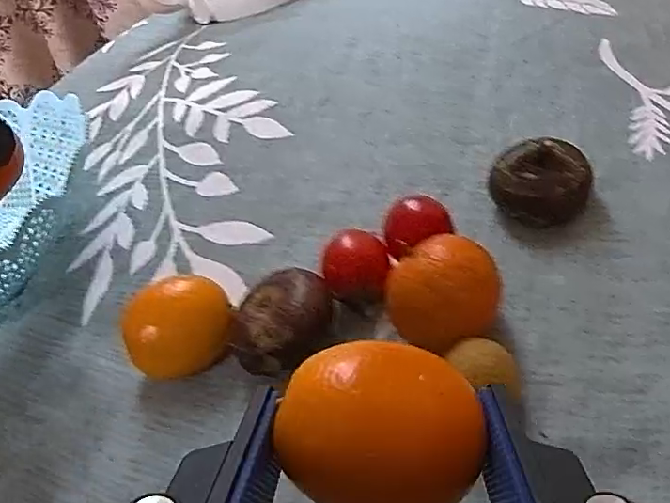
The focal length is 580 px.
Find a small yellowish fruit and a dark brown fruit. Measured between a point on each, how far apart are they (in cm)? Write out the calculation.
Small yellowish fruit: pixel (484, 360), depth: about 16.7 cm
Dark brown fruit: pixel (283, 315), depth: about 19.5 cm
Difference across the image: about 6.5 cm
Depth difference = 19.5 - 16.7 = 2.8 cm
Distance = sqrt(difference across the image^2 + depth difference^2) = sqrt(6.5^2 + 2.8^2) = 7.1 cm
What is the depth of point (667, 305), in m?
0.187
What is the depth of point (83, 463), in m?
0.188
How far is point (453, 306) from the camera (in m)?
0.178
